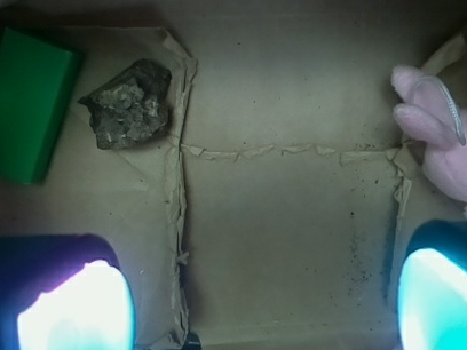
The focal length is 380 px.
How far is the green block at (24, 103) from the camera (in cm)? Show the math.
Physical size ≈ 6.5 cm
Edge pixels: (2, 175), (44, 40)
Size in pixels = √((44 - 2)² + (175 - 40)²) = 141 px
Distance from the camera = focal length × physical size / size in pixels = 380 × 6.5 / 141 = 17.5 cm
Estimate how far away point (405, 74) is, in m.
0.14
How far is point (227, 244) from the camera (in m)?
0.18
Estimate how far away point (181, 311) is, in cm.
18.1
